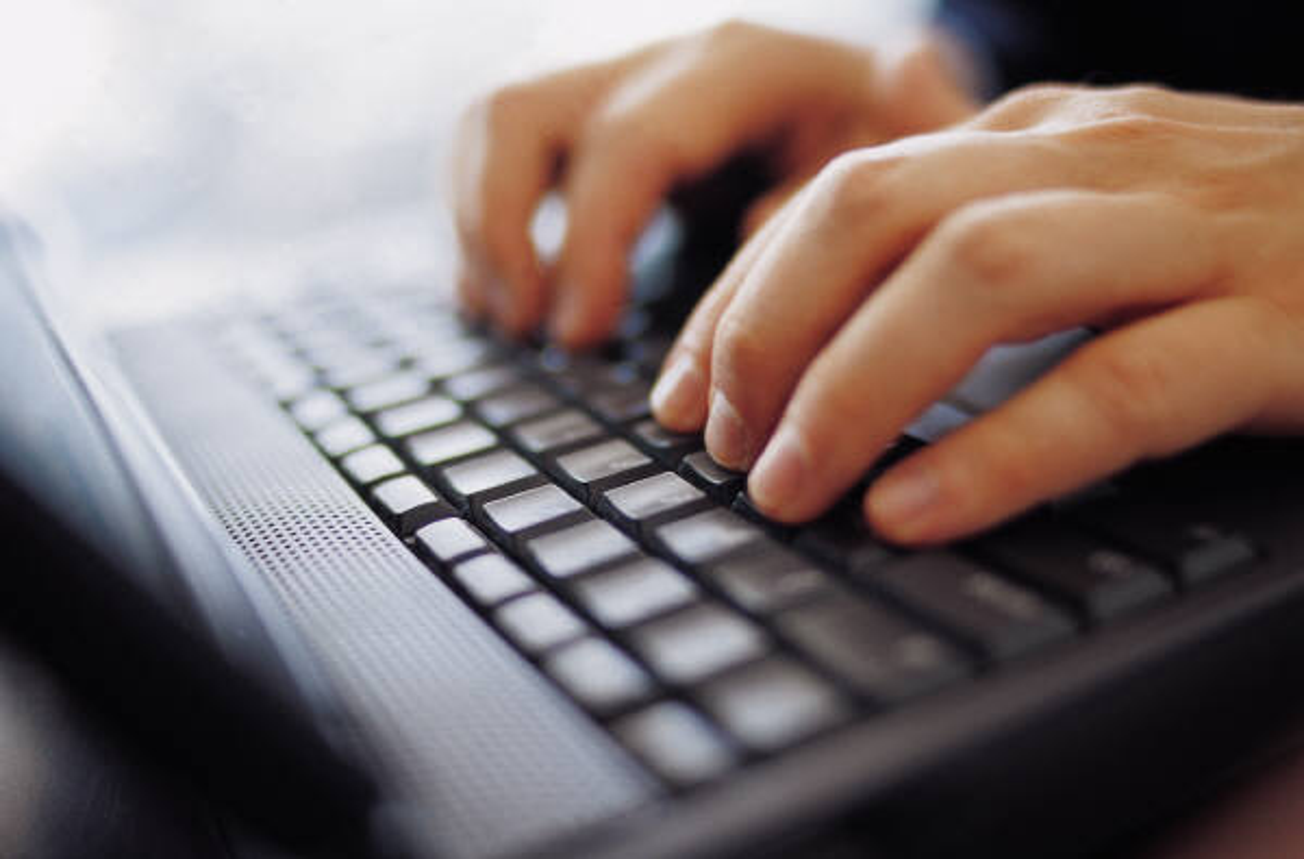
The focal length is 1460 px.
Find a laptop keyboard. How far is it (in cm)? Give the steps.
Location: (681, 536)
Endpoints: (220, 335), (1246, 562)
Span in pixels = √((1246 - 220)² + (562 - 335)²) = 1051 px
Physical span ≈ 21.0 cm
Depth = focal length · physical span / span in pixels = 1460 · 21.0 / 1051 = 29.2 cm
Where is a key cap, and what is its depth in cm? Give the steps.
Location: (976, 603)
Endpoints: (883, 568), (1063, 638)
Span in pixels = √((1063 - 883)² + (638 - 568)²) = 193 px
Physical span ≈ 3.5 cm
Depth = focal length · physical span / span in pixels = 1460 · 3.5 / 193 = 26.5 cm
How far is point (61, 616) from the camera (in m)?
0.240
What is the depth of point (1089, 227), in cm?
29.7
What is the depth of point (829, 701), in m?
0.249
